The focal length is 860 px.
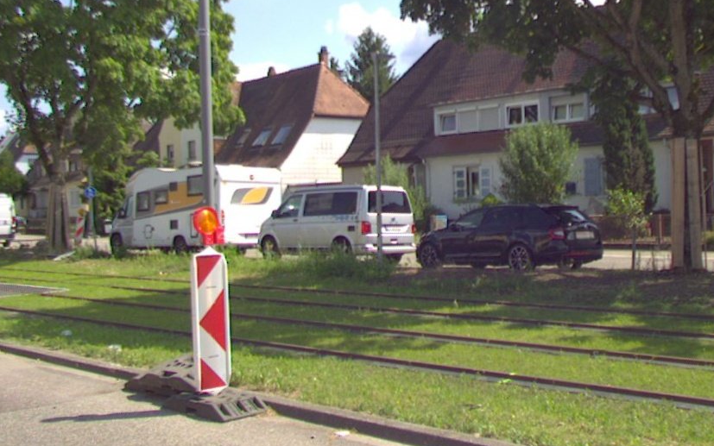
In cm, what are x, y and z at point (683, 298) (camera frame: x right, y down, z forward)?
(492, 110, 1267)

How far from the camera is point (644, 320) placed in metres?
11.1

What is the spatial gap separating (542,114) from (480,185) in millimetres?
3877

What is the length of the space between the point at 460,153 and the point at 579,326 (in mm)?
25752

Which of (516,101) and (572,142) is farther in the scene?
(516,101)

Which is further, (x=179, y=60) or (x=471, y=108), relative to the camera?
(x=471, y=108)

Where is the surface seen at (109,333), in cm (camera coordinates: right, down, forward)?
(-337, 146, 1210)

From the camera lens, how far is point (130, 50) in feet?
92.9

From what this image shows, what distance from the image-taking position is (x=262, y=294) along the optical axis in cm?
1704

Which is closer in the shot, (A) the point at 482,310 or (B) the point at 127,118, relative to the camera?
(A) the point at 482,310

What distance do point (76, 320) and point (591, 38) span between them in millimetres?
10744

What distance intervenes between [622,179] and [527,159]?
11.1 feet

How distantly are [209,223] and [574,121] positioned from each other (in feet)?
50.7

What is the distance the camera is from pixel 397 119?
4130cm

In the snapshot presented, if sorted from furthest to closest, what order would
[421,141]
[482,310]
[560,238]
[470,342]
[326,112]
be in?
[326,112], [421,141], [560,238], [482,310], [470,342]

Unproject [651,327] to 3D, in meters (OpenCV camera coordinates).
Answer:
(3.70, 1.28, 10.58)

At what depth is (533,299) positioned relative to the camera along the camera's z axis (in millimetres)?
13779

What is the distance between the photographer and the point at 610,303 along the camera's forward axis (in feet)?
42.6

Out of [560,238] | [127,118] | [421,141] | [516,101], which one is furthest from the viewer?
[421,141]

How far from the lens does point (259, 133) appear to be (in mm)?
51161

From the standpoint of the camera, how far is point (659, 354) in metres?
8.67

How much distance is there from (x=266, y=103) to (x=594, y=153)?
26.7 metres

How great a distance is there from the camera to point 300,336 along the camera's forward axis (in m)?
11.1
